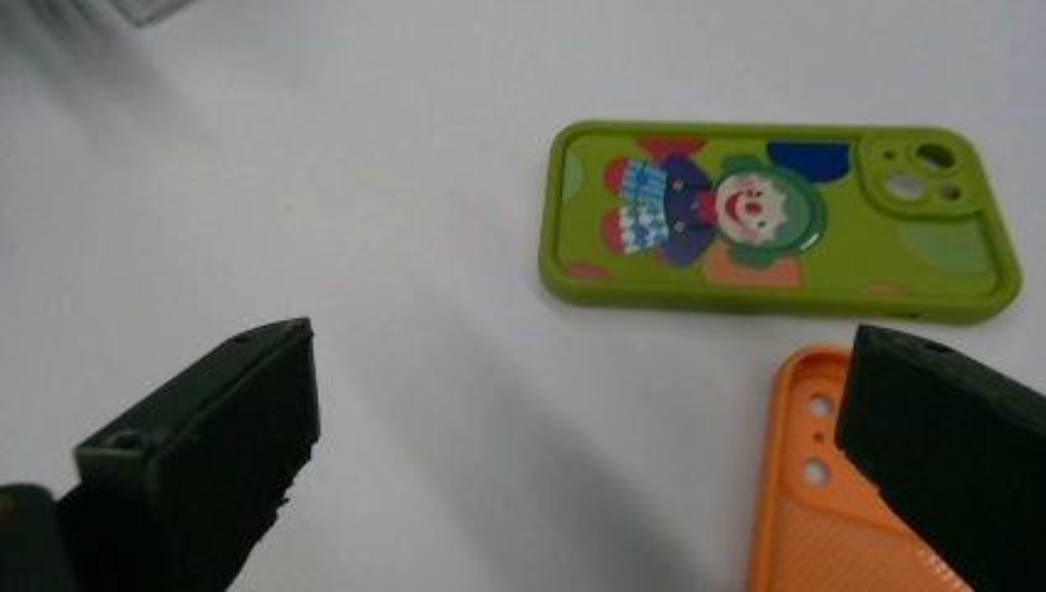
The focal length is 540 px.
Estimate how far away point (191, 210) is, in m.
0.225
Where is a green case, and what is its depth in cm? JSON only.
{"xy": [714, 215], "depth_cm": 18.6}
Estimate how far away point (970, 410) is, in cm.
6.7
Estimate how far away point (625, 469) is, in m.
0.161
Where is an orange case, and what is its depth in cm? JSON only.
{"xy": [832, 543], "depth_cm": 14.5}
